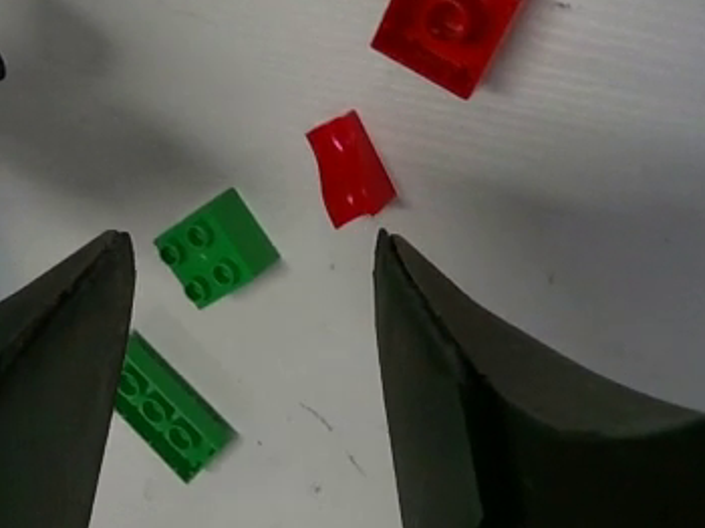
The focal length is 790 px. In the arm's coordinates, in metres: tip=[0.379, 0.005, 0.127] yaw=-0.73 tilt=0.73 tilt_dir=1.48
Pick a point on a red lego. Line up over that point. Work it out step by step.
Red lego: at (454, 7)
Spot straight below the gripper: (437, 113)
Gap right in the image ≈ 0.009 m
Gap up in the image ≈ 0.036 m
Image right, in the arm's axes = (cos(yaw), sin(yaw)) = (cos(-0.73), sin(-0.73)) = (0.745, -0.667)
Image up, in the arm's axes = (-sin(yaw), cos(yaw)) = (0.667, 0.745)
Move = gap right × image right + gap up × image up = 0.009 × (0.745, -0.667) + 0.036 × (0.667, 0.745) = (0.031, 0.021) m
New position = tip + move = (0.379, 0.005) + (0.031, 0.021) = (0.410, 0.026) m
Distance to move = √(0.031² + 0.021²) = 0.037 m
Lined up to begin with (within 0.02 m)? 0.037 ≥ 0.02, so no
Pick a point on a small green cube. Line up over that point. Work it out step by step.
Small green cube: at (216, 250)
Spot straight below the gripper: (437, 113)
Gap right in the image ≈ -0.071 m
Gap up in the image ≈ -0.056 m
Image right, in the arm's axes = (cos(yaw), sin(yaw)) = (cos(-0.73), sin(-0.73)) = (0.745, -0.667)
Image up, in the arm's axes = (-sin(yaw), cos(yaw)) = (0.667, 0.745)
Move = gap right × image right + gap up × image up = -0.071 × (0.745, -0.667) + (-0.056) × (0.667, 0.745) = (-0.090, 0.006) m
New position = tip + move = (0.379, 0.005) + (-0.090, 0.006) = (0.289, 0.011) m
Distance to move = √((-0.090)² + 0.006²) = 0.090 m
Lined up to begin with (within 0.02 m)? 0.090 ≥ 0.02, so no
